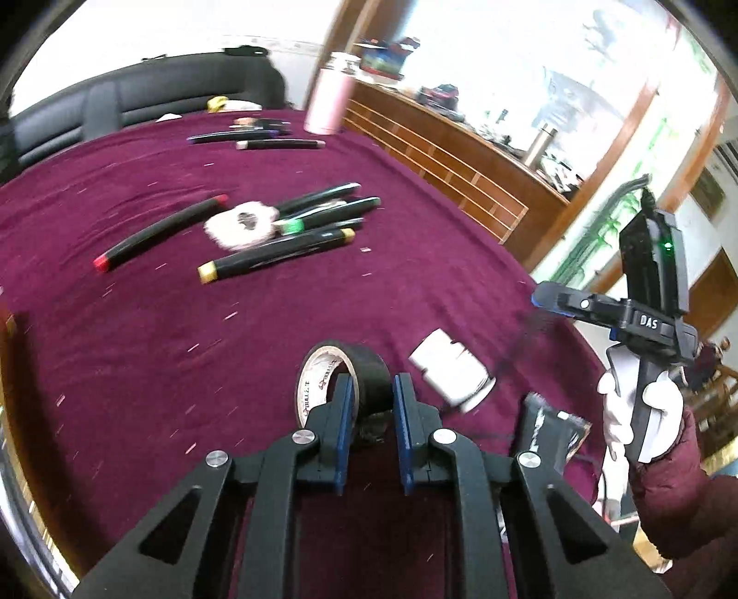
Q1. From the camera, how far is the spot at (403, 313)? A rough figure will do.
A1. About 25 cm

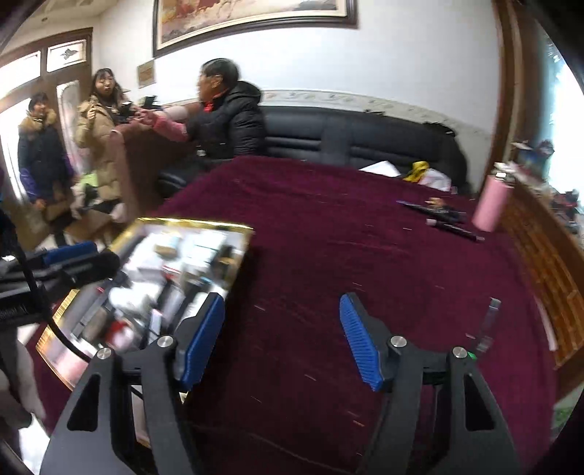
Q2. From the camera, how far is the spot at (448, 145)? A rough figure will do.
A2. About 108 cm

